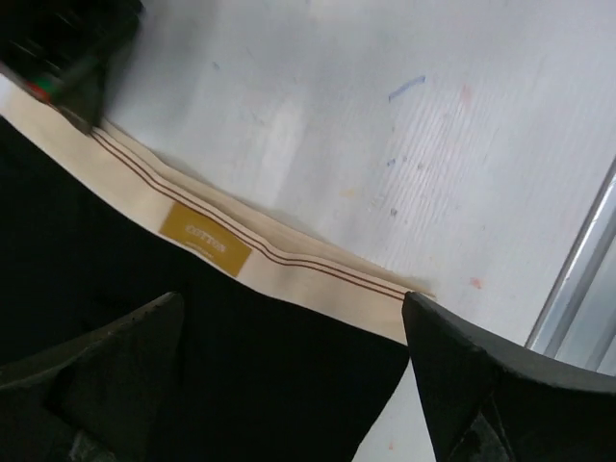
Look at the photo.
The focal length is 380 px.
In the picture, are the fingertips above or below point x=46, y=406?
above
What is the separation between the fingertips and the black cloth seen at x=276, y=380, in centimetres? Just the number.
12.7
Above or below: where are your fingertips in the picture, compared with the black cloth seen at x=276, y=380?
above
